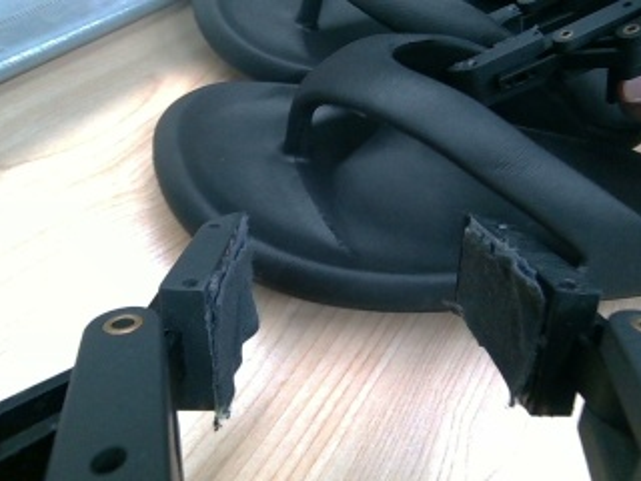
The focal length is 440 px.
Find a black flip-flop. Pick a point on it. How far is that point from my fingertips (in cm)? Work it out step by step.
Where the fingertips would meet: at (351, 248), depth: about 11.2 cm
Black flip-flop: at (357, 159), depth: about 18.9 cm
Forward = object depth - fingertip depth = 18.9 - 11.2 = 7.7 cm
Right of the fingertips: about 1.0 cm
Down from the fingertips: about -3.7 cm
Total distance = sqrt(forward^2 + right^2 + down^2) = sqrt(7.7^2 + 1.0^2 + (-3.7)^2) = 8.6 cm
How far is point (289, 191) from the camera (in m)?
0.176
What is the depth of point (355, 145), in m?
0.193
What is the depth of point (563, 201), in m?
0.136
